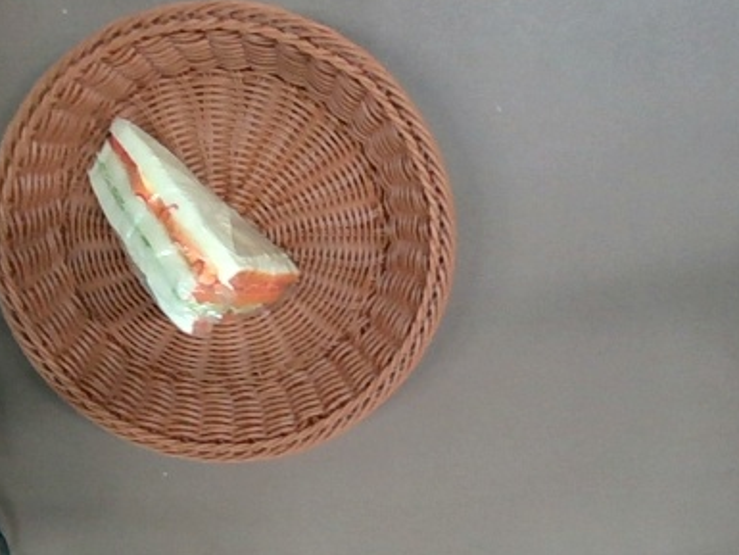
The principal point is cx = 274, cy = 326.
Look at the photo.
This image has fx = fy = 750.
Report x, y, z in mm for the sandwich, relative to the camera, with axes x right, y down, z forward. [-48, -54, 422]
